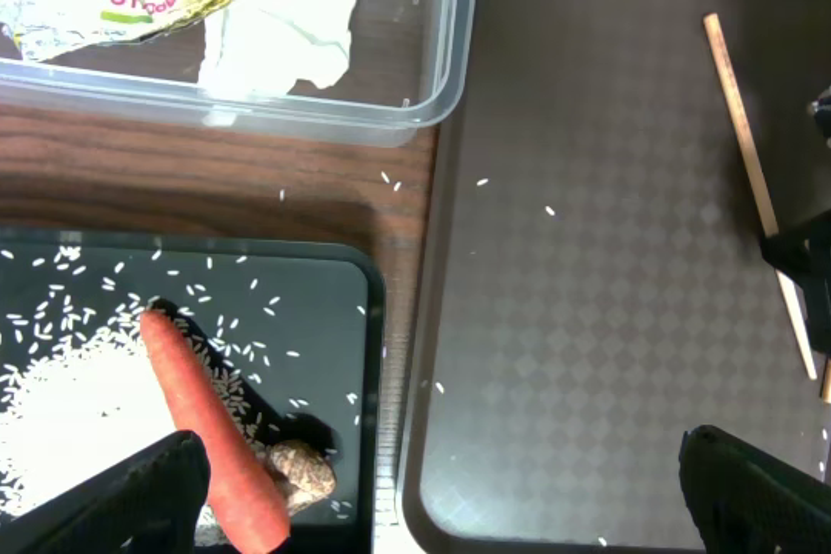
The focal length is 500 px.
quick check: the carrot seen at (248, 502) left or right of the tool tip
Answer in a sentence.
The carrot seen at (248, 502) is positioned to the gripper's left.
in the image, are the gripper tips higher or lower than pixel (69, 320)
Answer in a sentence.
The gripper tips are lower in the image.
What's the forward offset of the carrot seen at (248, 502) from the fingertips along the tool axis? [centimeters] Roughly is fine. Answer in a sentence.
The fingertips would draw even with the carrot seen at (248, 502) after a forward move of 10 cm.
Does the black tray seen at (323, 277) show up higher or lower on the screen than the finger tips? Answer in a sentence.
In the picture, the black tray seen at (323, 277) appears higher than the finger tips.
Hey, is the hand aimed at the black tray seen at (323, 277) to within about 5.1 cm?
nope
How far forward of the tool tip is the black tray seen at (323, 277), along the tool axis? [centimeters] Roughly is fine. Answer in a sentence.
The fingertips would draw even with the black tray seen at (323, 277) after a forward move of 19 cm.
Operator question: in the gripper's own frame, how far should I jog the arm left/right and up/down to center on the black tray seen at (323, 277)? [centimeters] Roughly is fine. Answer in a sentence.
The in-plane displacement from the gripper axis to the black tray seen at (323, 277) amounts to 7 cm left and 5 cm down.
